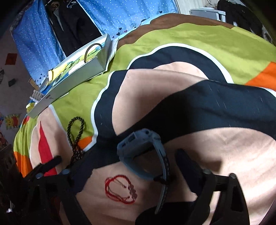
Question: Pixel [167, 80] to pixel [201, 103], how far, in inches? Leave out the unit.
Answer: 2.3

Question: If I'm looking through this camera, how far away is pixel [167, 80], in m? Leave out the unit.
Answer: 0.141

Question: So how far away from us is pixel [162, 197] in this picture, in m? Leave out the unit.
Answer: 0.098

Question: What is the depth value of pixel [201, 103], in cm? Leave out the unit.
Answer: 11.3

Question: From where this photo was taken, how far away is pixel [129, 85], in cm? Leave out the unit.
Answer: 15.9

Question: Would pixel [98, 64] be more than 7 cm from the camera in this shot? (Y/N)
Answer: Y

